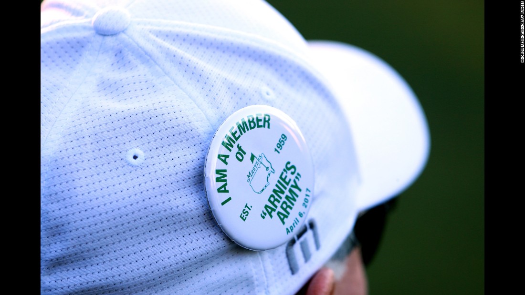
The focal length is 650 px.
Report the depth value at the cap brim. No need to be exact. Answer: About 36 cm.
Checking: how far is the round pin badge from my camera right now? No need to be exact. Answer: About 25 cm.
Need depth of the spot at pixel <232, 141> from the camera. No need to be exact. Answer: About 24 cm.
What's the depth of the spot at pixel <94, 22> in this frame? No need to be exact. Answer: About 25 cm.
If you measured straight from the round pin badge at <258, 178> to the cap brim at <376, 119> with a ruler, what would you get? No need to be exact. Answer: About 13 cm.
